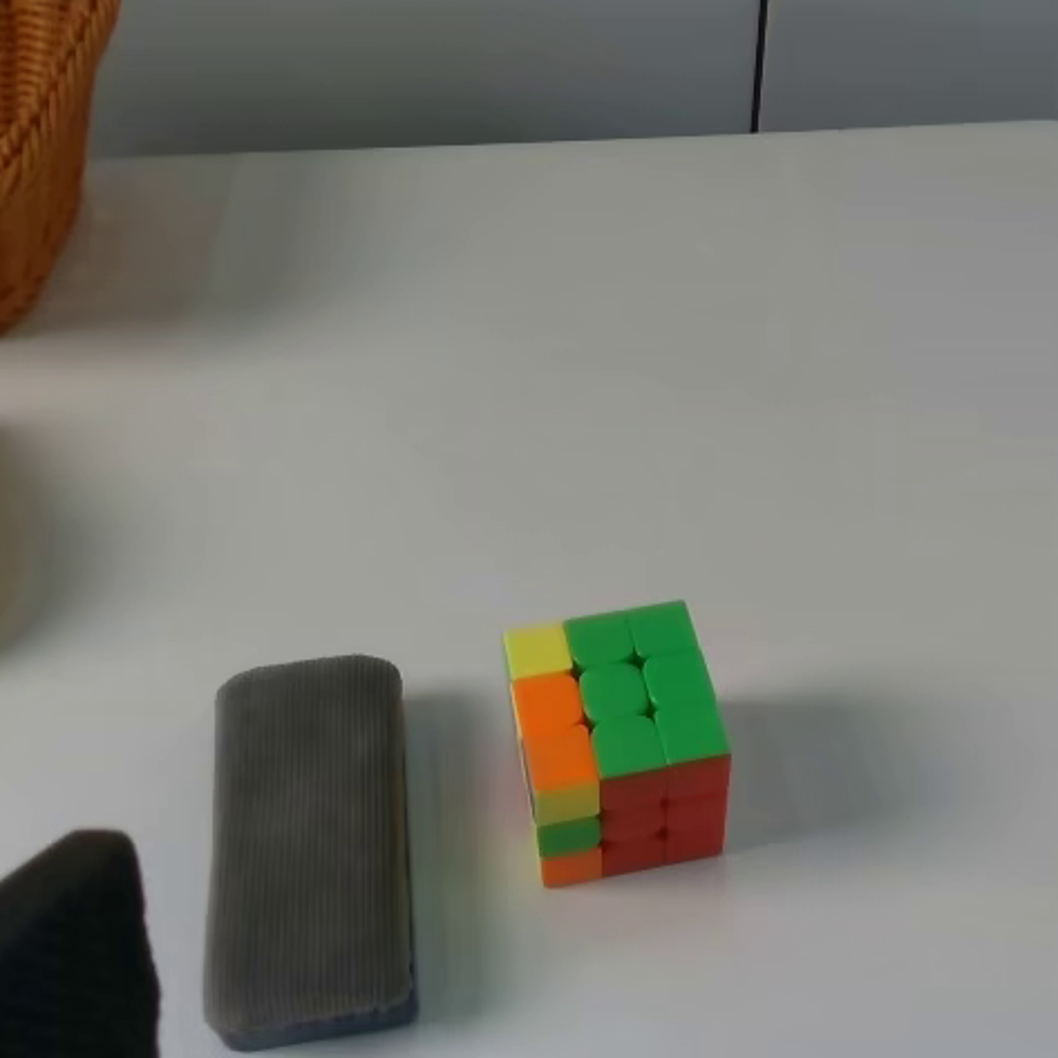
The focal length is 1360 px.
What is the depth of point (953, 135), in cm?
62.5
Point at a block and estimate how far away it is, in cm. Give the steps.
Position in the image: (314, 846)
Edge pixels: (213, 857), (410, 848)
Span in the image = sqrt((410 - 213)^2 + (857 - 848)^2) = 197 px
Physical span ≈ 5.1 cm
Depth = focal length * physical span / span in the image = 1360 * 5.1 / 197 = 35.2 cm
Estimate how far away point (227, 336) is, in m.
0.527
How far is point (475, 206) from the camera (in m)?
0.581
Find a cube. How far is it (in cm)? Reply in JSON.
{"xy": [618, 741], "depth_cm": 33.5}
